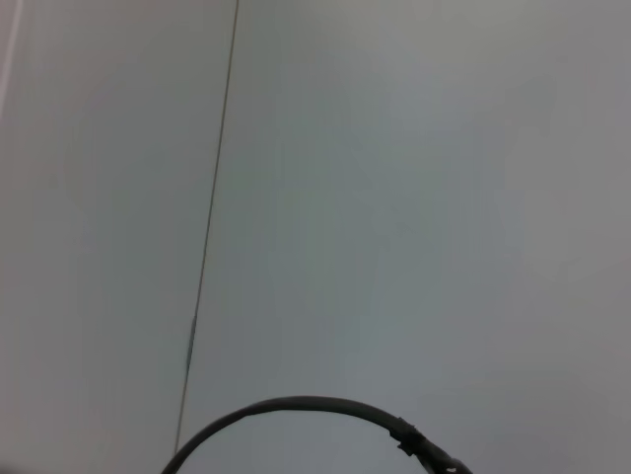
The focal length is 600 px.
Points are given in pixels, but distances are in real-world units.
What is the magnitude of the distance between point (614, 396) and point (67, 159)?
63.2 cm

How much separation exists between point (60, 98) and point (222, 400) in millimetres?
440

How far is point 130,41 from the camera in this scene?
27.42 inches

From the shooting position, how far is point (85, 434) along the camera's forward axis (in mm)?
653

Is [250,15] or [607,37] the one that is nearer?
[607,37]

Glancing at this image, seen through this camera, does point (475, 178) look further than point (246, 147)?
No

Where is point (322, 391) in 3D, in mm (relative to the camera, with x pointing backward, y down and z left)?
(-517, 132, -1)

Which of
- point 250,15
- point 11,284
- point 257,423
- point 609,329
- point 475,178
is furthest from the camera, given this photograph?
point 11,284

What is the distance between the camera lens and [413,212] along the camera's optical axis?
50.0 cm

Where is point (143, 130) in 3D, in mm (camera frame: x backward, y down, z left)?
(-670, -120, 199)

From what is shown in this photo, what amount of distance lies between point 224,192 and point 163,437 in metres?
0.251

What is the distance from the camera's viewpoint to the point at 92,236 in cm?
69.0

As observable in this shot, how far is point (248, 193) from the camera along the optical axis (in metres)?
0.587

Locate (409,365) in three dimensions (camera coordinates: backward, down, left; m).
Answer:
(-0.483, 0.103, -0.071)

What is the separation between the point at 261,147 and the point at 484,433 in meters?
0.327

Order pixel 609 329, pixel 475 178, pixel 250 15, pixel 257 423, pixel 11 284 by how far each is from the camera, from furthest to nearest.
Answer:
1. pixel 11 284
2. pixel 250 15
3. pixel 257 423
4. pixel 475 178
5. pixel 609 329

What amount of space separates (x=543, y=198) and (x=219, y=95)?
343mm

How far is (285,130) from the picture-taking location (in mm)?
576

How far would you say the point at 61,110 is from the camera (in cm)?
74.6

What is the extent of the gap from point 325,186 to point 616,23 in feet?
0.857

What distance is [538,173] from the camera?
45.6cm

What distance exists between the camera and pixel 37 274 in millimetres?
733

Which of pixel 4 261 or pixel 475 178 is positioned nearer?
pixel 475 178
